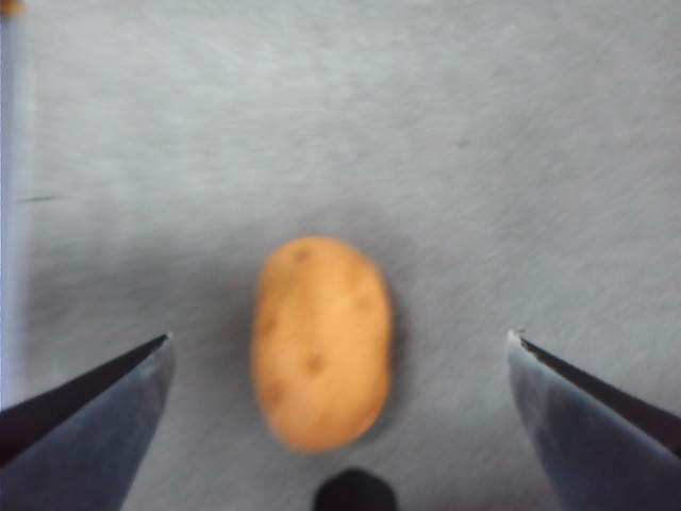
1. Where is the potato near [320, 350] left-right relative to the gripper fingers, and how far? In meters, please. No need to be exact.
0.01 meters left, roughly.
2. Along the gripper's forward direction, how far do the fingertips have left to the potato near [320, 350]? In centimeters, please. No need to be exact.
Approximately 4 centimeters.
